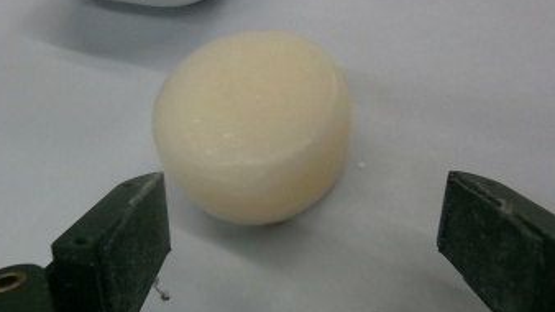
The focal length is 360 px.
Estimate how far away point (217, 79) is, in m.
0.116
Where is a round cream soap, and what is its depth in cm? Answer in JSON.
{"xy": [253, 110], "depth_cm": 10.8}
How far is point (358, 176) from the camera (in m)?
0.129
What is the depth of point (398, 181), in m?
0.126
